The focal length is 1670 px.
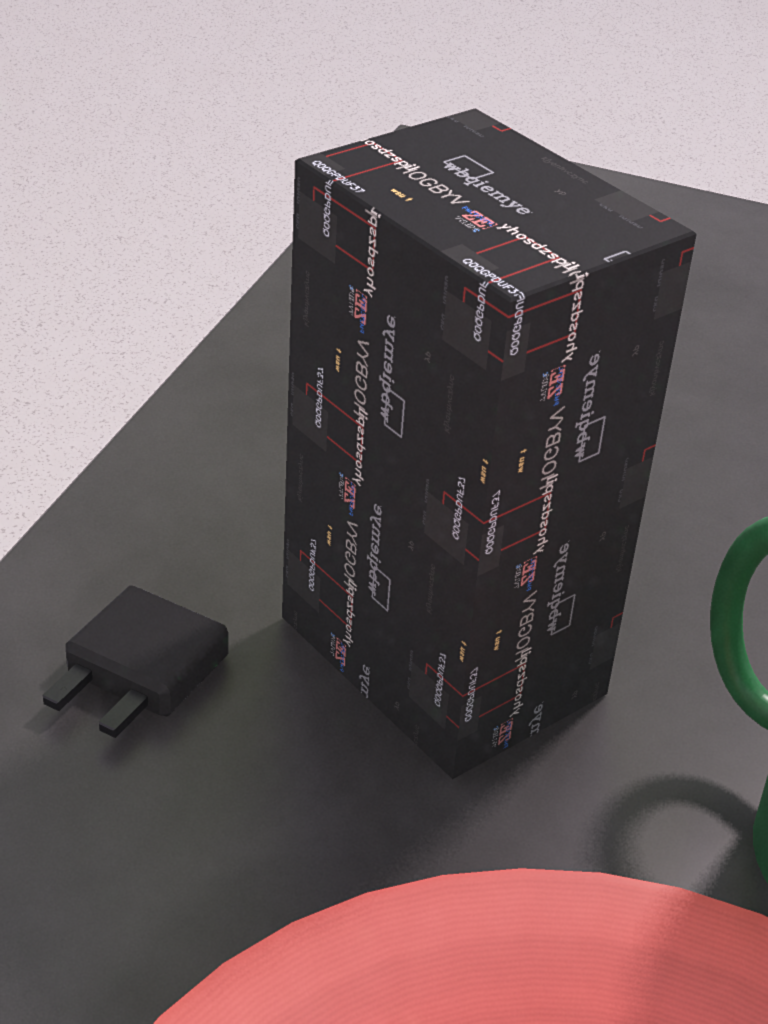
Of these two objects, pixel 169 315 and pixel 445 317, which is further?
pixel 169 315

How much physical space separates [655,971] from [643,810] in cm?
7.2

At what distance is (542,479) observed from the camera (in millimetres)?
468

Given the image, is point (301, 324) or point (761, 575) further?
point (761, 575)

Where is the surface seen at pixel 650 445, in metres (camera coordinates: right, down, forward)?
(0.079, -0.020, 0.494)

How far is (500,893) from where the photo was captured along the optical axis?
0.47 metres

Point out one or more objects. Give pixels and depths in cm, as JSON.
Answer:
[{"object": "plug", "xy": [140, 657], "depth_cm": 53.8}]

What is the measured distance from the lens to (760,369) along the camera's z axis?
72.7 cm

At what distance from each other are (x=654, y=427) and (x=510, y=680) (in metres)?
0.09

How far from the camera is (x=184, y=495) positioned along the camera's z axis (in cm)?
63.2

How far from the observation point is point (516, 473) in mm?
458

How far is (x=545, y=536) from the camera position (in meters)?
0.48

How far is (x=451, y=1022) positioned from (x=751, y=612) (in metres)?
0.22

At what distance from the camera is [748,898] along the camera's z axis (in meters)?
0.49

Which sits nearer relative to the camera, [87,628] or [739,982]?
[739,982]

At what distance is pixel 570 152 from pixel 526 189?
2.38 metres

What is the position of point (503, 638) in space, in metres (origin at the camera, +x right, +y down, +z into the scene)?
(0.036, 0.038, 0.499)

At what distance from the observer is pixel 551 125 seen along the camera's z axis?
2852 millimetres
